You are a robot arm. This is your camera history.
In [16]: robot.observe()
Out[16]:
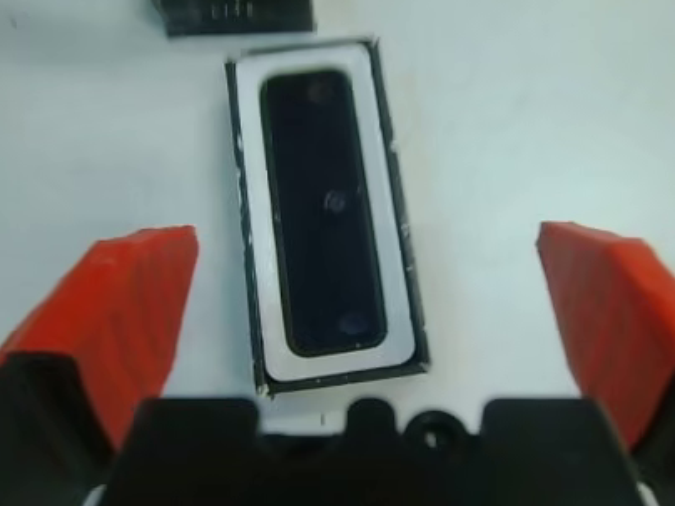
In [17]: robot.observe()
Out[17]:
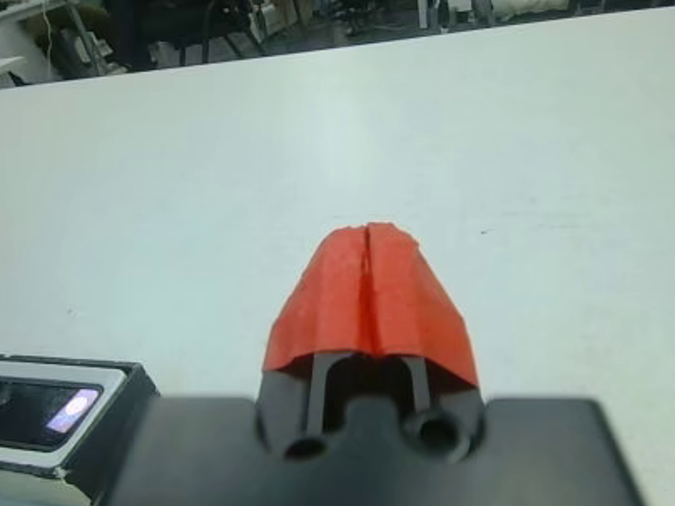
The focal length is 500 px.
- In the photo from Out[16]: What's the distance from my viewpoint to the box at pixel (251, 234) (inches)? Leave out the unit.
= 6
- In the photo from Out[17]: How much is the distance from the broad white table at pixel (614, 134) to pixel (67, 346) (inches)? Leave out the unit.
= 14
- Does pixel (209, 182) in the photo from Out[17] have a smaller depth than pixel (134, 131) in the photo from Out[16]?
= Nope
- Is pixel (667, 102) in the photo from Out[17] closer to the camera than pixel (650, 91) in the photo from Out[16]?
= Nope
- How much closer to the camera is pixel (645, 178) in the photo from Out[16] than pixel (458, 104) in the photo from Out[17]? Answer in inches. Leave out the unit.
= 10
